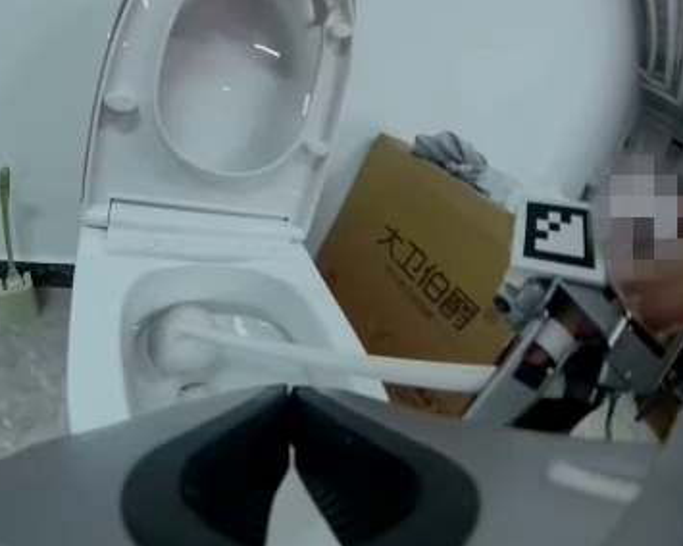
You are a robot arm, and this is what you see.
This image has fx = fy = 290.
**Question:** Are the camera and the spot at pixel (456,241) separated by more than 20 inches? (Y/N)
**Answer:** Y.

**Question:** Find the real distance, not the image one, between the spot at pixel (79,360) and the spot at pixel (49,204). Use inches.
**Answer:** 22.9 inches.

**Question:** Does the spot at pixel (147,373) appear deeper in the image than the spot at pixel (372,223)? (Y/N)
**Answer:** N.

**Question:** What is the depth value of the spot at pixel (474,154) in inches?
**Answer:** 27.3 inches.

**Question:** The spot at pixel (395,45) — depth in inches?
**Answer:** 26.2 inches.

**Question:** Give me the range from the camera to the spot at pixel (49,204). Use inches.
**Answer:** 18.4 inches.

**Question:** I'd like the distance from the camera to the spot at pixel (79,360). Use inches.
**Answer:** 7.9 inches.

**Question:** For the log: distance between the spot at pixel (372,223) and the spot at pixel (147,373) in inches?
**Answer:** 27.5 inches.

